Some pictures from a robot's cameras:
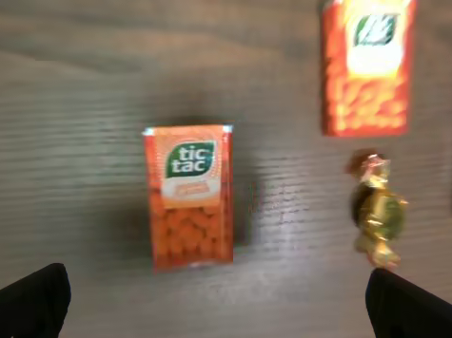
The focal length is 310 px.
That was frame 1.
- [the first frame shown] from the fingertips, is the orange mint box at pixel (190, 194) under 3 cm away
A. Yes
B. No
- B
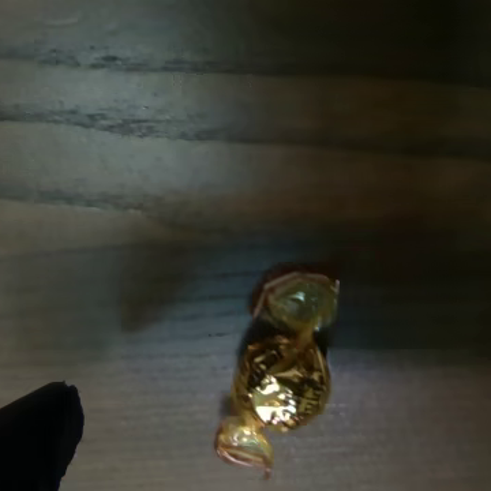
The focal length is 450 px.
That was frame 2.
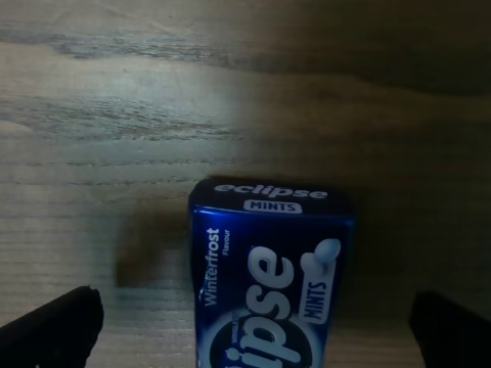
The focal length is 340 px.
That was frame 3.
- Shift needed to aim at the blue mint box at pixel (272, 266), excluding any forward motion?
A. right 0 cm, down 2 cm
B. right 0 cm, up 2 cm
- B
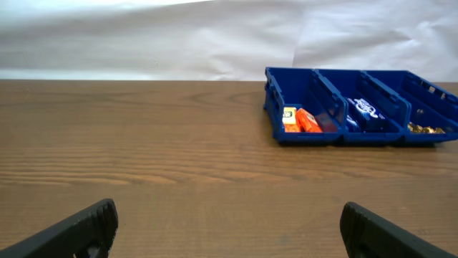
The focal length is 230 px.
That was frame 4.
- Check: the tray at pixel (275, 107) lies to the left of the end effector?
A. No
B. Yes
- A
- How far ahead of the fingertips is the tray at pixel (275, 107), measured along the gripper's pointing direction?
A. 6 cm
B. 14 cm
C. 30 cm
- C
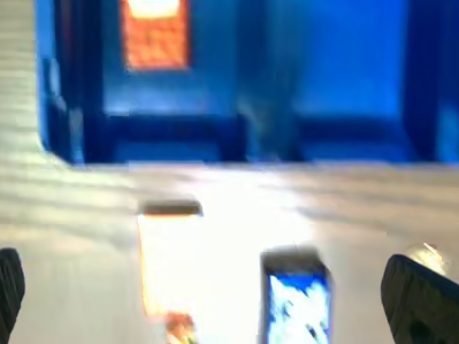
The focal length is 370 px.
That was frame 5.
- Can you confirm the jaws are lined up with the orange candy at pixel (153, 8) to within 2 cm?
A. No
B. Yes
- A
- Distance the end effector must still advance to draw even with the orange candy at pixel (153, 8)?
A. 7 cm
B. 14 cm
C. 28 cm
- B
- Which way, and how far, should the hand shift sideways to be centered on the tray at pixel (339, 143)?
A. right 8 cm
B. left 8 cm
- A
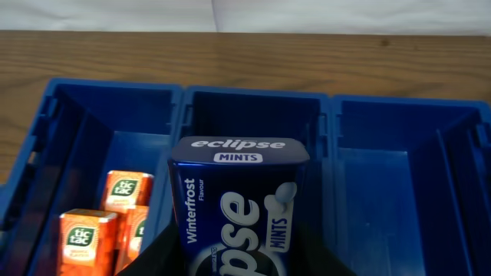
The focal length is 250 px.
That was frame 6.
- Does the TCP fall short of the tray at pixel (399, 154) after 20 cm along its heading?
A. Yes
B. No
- B
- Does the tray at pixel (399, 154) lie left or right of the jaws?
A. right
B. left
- A
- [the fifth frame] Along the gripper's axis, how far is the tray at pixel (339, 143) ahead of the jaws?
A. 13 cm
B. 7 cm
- A
